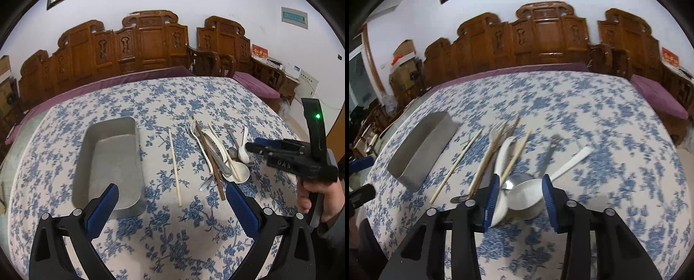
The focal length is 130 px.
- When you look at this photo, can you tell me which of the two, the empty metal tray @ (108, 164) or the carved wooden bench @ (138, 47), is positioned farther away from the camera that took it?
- The carved wooden bench.
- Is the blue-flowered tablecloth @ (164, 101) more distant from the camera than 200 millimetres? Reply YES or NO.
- YES.
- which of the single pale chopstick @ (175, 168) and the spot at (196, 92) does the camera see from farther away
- The spot at (196, 92).
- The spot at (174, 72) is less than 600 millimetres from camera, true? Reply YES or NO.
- NO.
